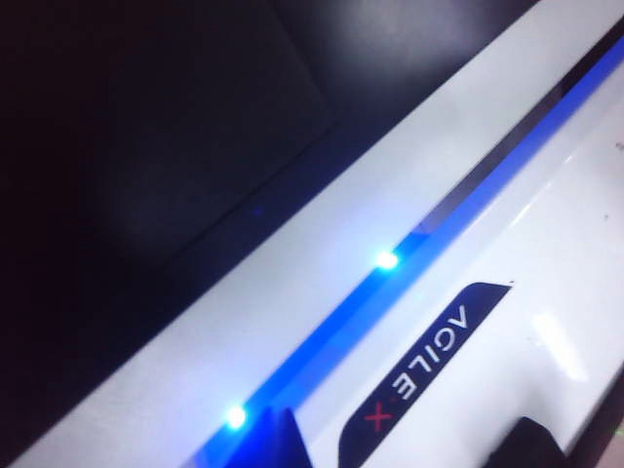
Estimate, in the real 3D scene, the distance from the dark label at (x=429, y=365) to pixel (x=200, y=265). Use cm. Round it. The distance is about 18 cm.
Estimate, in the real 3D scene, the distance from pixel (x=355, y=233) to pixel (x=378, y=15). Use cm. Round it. The distance is about 11 cm.
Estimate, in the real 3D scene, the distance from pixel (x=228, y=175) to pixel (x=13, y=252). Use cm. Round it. The distance is about 5 cm.
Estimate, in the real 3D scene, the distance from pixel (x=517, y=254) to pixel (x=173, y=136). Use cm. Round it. The distance is about 23 cm.
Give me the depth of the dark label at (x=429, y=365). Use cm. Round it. Maybe 25 cm.
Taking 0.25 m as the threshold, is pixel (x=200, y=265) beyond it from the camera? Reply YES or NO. NO.
